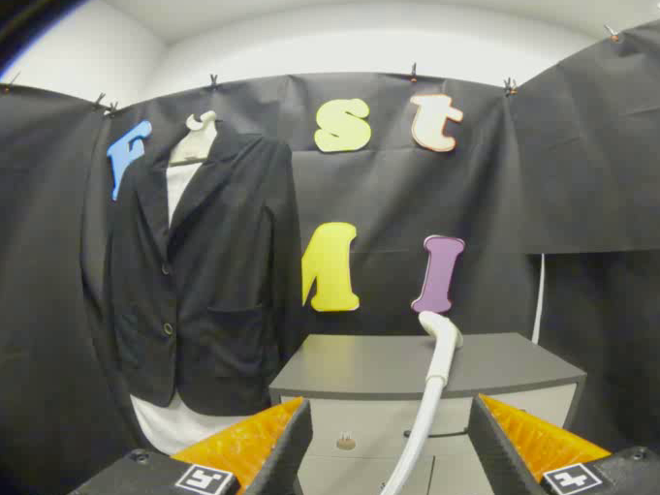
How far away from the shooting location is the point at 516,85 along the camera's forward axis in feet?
2.902

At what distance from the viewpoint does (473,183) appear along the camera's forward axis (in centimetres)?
95.0

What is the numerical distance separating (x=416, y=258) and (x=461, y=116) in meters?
0.618

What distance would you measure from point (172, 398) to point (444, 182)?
3.422 ft

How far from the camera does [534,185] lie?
82.2cm

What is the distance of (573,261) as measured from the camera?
28.21 inches

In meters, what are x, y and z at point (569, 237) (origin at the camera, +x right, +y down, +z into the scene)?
(0.644, -0.051, 0.671)

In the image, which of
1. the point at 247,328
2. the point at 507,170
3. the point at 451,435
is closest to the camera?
the point at 451,435

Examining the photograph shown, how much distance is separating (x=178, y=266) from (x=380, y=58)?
3.671ft

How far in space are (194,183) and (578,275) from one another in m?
1.015

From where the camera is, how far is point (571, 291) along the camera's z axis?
720 millimetres

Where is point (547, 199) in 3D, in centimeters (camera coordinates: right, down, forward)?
(63.6, -19.0, 76.5)

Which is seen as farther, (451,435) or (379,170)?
(379,170)

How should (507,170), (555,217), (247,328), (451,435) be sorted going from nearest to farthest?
(451,435), (247,328), (555,217), (507,170)

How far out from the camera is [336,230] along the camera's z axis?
0.982 m

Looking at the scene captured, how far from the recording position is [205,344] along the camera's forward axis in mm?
526

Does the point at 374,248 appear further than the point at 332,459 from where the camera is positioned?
Yes

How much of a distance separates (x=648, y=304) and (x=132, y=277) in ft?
3.789

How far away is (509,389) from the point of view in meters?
0.366

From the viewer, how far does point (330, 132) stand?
1.026 metres

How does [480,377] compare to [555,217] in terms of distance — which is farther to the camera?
[555,217]

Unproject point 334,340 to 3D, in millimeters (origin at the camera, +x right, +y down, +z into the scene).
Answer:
(6, 237, 674)

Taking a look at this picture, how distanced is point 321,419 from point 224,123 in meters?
0.689
